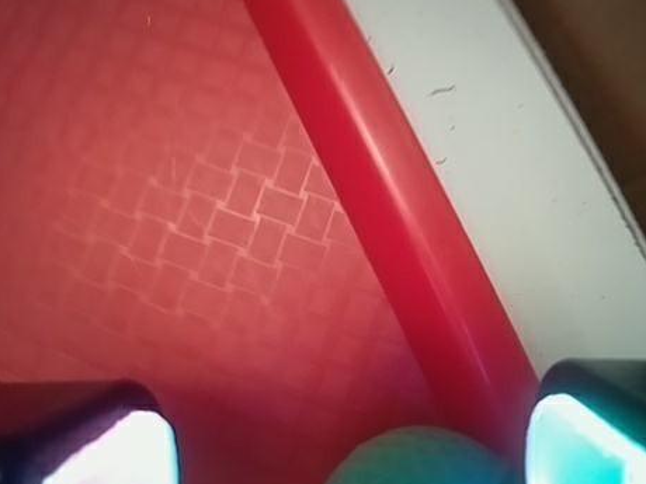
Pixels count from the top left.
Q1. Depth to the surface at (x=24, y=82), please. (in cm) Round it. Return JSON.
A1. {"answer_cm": 12}

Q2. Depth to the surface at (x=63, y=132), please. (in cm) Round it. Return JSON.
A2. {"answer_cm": 11}

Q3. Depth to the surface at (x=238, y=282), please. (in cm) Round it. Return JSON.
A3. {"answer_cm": 11}

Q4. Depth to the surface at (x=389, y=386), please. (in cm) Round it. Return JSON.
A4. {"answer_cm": 11}

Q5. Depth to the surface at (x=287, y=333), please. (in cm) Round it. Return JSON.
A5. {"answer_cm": 11}

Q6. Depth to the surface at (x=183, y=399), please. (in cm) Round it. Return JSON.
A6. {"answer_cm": 11}

